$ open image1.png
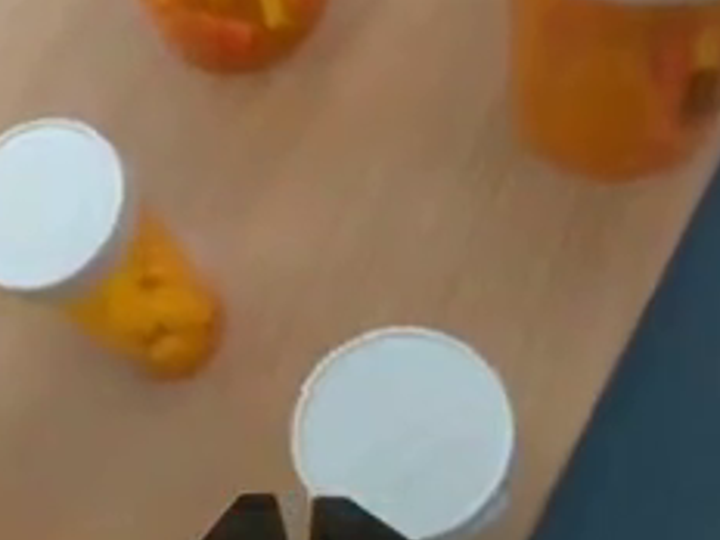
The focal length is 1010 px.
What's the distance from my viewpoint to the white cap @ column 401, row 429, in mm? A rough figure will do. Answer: approximately 125 millimeters
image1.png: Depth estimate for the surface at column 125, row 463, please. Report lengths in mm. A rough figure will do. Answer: approximately 188 millimeters
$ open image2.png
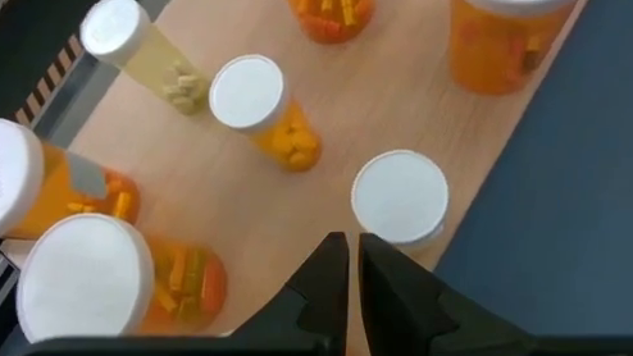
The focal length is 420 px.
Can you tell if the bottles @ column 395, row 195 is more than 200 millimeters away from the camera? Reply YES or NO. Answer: NO
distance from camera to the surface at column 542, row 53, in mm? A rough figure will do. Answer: approximately 152 millimeters
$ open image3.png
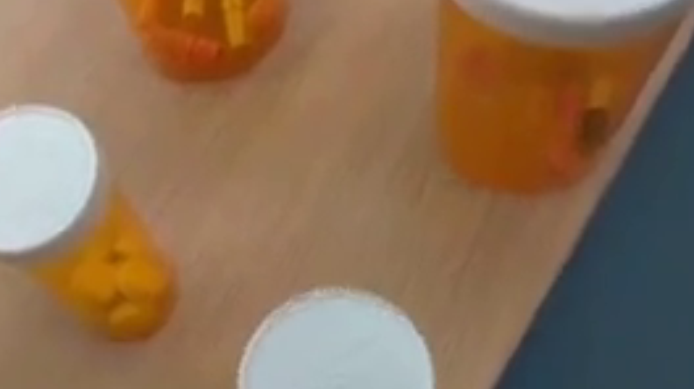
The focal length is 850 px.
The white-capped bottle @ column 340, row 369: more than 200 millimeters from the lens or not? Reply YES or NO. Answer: NO
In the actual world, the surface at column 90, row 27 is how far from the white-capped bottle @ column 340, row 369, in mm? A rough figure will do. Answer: approximately 136 millimeters
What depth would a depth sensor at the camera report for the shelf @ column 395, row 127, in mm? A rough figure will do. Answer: approximately 201 millimeters
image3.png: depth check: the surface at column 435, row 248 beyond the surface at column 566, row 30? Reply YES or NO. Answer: YES
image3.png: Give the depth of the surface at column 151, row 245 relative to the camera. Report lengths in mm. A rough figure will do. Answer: approximately 175 millimeters
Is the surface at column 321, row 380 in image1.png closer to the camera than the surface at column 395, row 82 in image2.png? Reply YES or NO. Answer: YES
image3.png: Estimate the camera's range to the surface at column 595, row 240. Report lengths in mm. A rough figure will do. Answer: approximately 230 millimeters
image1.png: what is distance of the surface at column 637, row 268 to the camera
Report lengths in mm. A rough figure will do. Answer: approximately 188 millimeters
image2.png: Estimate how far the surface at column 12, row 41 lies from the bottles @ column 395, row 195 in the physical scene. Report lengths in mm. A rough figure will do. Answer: approximately 1945 millimeters
